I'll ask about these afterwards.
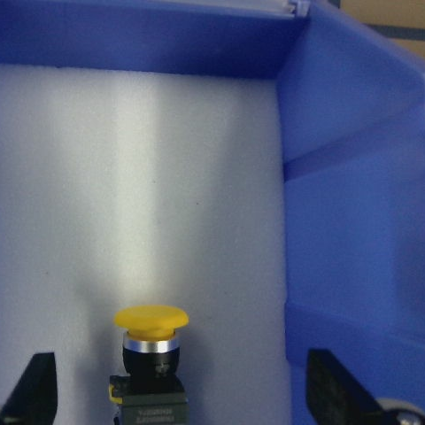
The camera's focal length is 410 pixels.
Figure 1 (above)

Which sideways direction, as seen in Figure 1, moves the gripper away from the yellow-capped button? right
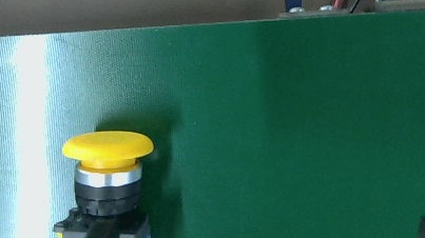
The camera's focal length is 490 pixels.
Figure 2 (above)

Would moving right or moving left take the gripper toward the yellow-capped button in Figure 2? left
